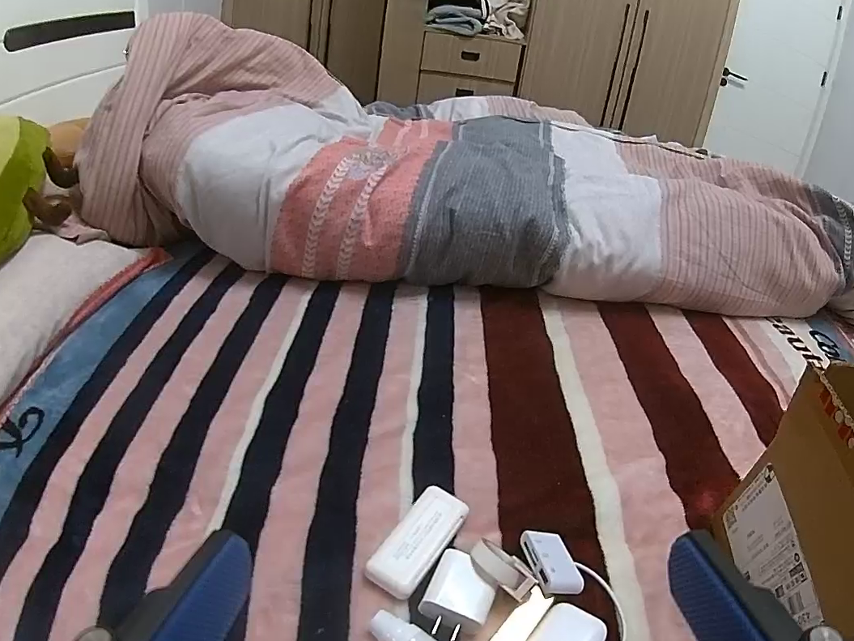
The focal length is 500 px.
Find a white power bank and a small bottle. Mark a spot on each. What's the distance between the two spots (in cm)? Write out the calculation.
White power bank: pixel (401, 562), depth ~ 30.9 cm
Small bottle: pixel (401, 639), depth ~ 26.8 cm
Gap in the image plane ~ 3.6 cm
Depth gap = 30.9 - 26.8 = 4.1 cm
Distance = sqrt(gap in the image plane**2 + depth gap**2) = sqrt(3.6**2 + 4.1**2) = 5.5 cm
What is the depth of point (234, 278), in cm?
58.1
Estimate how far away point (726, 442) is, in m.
0.443
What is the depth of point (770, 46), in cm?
188.5
